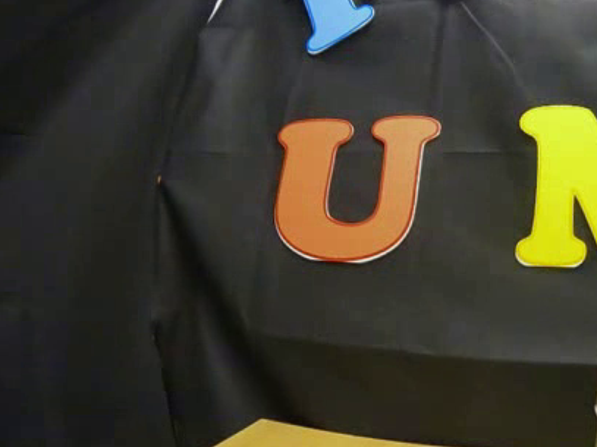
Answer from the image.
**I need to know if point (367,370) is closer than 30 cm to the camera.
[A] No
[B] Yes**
[A]

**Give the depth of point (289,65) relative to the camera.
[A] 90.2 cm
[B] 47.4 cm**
[A]

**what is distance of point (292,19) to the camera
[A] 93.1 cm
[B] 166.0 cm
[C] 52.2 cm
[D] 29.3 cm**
[A]

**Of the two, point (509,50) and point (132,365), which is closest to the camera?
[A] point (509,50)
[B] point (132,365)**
[A]

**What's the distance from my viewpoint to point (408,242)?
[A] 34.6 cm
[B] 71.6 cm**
[B]

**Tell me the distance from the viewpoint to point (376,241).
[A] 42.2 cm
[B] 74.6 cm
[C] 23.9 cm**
[B]

